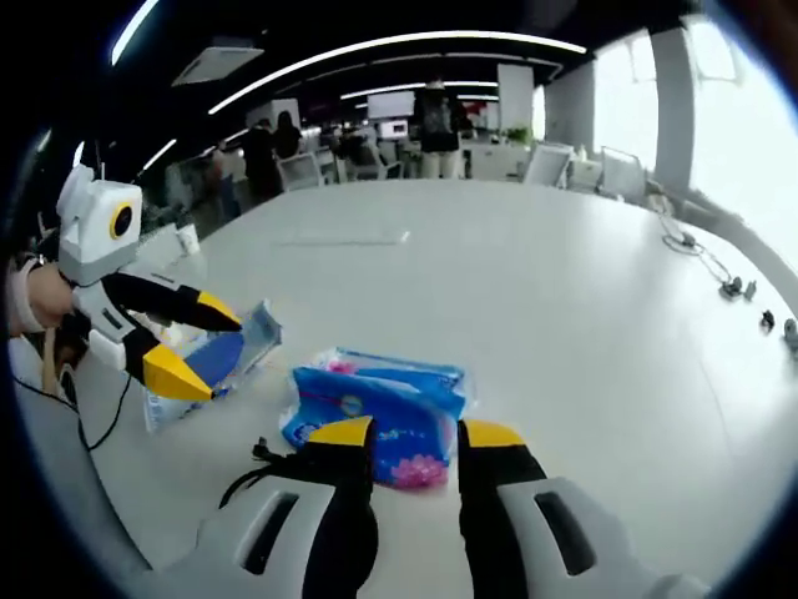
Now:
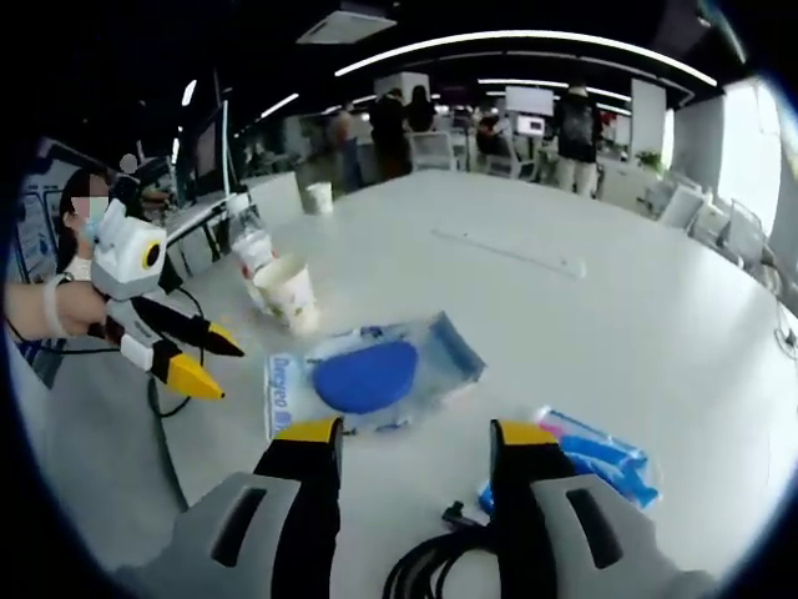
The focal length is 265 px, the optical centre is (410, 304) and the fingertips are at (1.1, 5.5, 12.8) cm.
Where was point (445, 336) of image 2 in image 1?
[261, 318]
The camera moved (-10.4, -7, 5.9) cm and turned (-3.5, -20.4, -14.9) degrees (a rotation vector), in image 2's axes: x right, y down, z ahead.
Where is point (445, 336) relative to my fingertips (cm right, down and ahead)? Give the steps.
Same point in image 1: (261, 318)
Lens distortion: too large to triangulate
Estimated depth ≈ 27.1 cm
Right of the camera = (x - centre x) × depth / focal length = (445 - 410) × 27.1 / 265 = 3.6 cm
Down from the camera = (y - centre y) × depth / focal length = (336 - 304) × 27.1 / 265 = 3.3 cm
From the fingertips = (right, down, depth) - fingertips = (3.6, 3.3, 27.1) - (1.1, 5.5, 12.8) = (2.5, -2.2, 14.3) cm
Between the fingers? no
